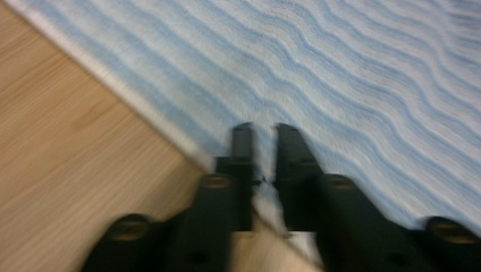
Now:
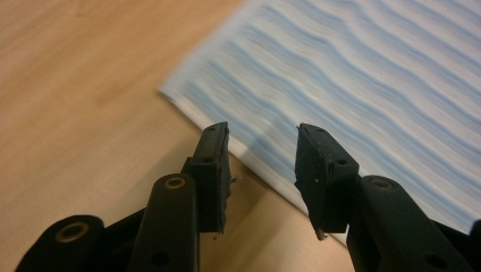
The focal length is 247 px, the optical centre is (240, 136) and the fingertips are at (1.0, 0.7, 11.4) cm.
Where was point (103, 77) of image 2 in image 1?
[79, 101]
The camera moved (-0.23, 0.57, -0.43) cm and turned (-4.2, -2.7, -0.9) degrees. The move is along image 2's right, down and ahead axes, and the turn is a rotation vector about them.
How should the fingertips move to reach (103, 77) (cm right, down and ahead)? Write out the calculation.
Match in image 1: (79, 101)
Lens distortion: small
Without the rotation = (79, 101) rotated by (4.2, 2.7, 0.9) degrees = (94, 81)
Shift in x = 94 − 103 = -9 px, too small to triangulate
Estimated depth ≈ 14.2 cm
Right of the camera = (x − centre x) × depth ÷ focal length = (103 − 240) × 14.2 ÷ 247 = -7.9 cm
Down from the camera = (y − centre y) × depth ÷ focal length = (77 − 136) × 14.2 ÷ 247 = -3.4 cm
From the fingertips = (right, down, depth) − fingertips = (-7.9, -3.4, 14.2) − (1.0, 0.7, 11.4) = (-8.9, -4.1, 2.8) cm
Between the fingers? no
